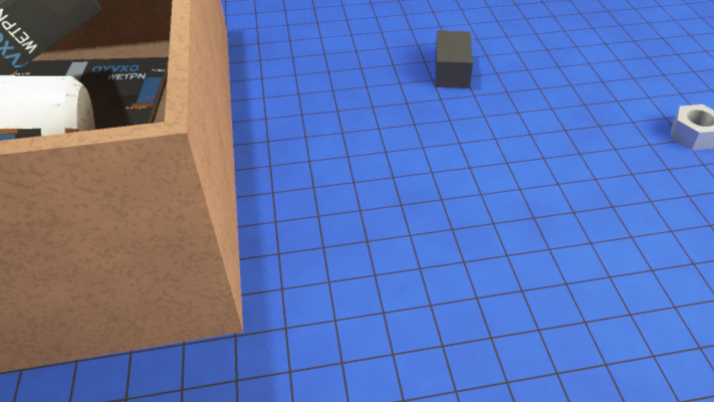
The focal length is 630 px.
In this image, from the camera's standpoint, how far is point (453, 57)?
0.609 meters

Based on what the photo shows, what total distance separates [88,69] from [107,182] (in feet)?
1.190

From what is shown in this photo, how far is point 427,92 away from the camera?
61.9 centimetres

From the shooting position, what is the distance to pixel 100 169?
1.035 feet

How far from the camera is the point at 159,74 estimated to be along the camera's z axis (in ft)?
2.056

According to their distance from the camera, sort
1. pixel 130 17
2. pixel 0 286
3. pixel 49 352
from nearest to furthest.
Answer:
pixel 0 286, pixel 49 352, pixel 130 17

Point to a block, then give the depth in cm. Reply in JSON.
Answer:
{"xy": [453, 59], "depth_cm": 60.6}

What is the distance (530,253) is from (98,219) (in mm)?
298

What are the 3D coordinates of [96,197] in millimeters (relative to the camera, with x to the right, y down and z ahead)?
(-131, -2, 327)

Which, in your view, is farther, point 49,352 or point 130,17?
point 130,17

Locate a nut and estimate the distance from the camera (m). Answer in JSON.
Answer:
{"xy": [694, 133], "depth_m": 0.537}

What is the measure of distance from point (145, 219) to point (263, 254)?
0.470 feet

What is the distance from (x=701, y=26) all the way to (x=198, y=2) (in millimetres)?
562

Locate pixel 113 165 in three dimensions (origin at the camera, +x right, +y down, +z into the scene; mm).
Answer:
(-118, -17, 315)

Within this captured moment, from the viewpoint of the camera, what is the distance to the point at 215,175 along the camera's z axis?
15.79 inches

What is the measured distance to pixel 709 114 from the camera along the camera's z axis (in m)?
0.552

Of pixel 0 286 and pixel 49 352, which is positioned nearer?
pixel 0 286

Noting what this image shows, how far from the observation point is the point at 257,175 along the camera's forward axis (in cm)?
54.0

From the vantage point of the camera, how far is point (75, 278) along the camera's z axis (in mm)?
365
